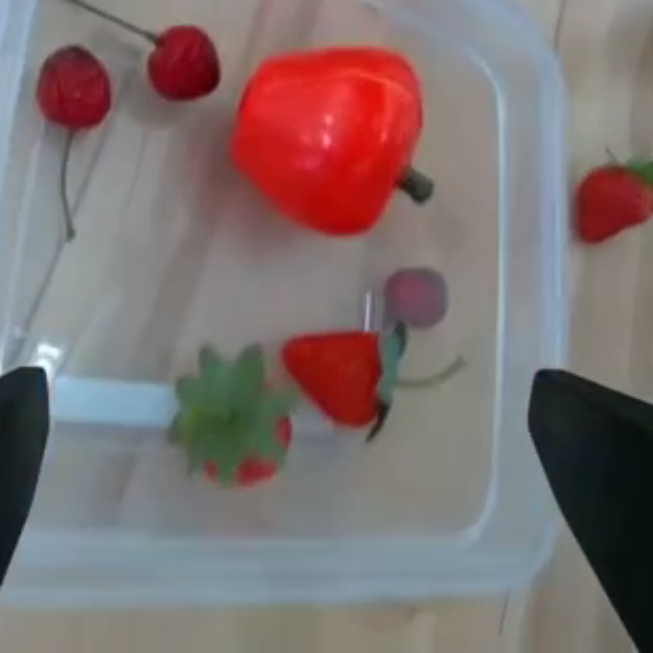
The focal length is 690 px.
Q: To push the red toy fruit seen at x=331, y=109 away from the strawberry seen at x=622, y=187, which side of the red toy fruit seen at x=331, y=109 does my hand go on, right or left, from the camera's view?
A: Right.
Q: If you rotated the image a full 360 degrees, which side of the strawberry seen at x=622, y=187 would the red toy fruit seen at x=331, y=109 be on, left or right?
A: Left.
